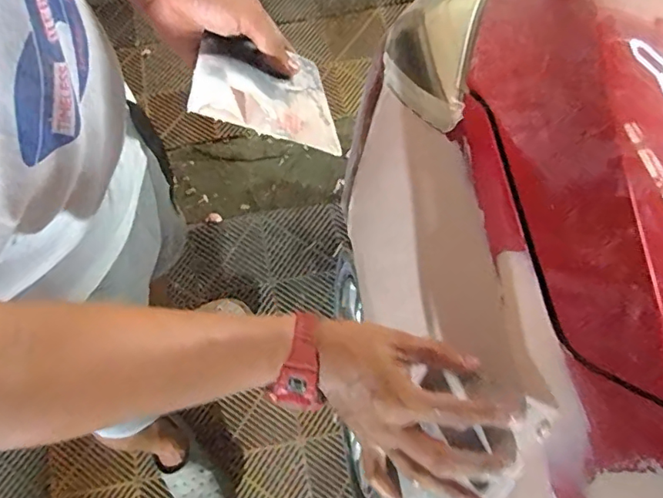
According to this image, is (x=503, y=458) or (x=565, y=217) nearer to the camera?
(x=503, y=458)

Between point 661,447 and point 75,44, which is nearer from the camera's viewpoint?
point 661,447

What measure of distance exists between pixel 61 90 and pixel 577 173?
0.406m

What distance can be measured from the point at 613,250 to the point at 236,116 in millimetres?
310

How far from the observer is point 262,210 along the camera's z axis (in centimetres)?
149.7

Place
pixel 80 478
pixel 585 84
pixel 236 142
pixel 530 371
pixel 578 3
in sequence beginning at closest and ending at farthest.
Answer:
1. pixel 530 371
2. pixel 585 84
3. pixel 578 3
4. pixel 80 478
5. pixel 236 142

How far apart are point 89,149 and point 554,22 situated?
0.480 m

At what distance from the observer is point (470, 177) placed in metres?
0.524

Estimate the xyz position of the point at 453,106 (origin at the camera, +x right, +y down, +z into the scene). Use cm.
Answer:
(12.8, -15.1, 55.7)

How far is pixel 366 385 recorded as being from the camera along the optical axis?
15.98 inches

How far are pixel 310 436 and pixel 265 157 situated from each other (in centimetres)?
82.3

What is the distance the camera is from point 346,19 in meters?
1.671

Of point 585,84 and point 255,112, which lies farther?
point 585,84

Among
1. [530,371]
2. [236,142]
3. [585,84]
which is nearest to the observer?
[530,371]

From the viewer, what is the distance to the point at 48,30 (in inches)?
12.66

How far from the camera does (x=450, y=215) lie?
533 millimetres

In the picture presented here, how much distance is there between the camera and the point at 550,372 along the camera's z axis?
404 mm

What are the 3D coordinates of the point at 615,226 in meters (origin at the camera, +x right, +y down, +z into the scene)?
(0.215, -0.017, 0.406)

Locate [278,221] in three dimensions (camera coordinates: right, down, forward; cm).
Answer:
(-15.2, -7.8, 146.4)

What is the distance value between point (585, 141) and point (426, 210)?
0.545ft

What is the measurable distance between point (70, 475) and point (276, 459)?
0.506 meters

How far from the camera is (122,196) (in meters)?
0.555

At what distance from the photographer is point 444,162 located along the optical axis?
560mm
